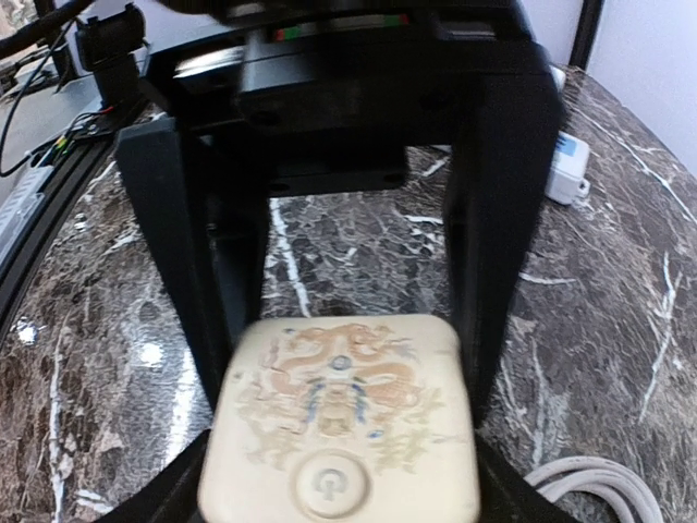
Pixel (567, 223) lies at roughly 25.8 centimetres from the camera.
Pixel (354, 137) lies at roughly 10.8 centimetres from the camera.
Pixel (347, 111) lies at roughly 8.1 centimetres from the camera.
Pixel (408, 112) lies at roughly 8.1 centimetres from the camera.
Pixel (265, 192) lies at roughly 12.5 centimetres from the camera.
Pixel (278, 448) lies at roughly 6.7 centimetres from the camera.
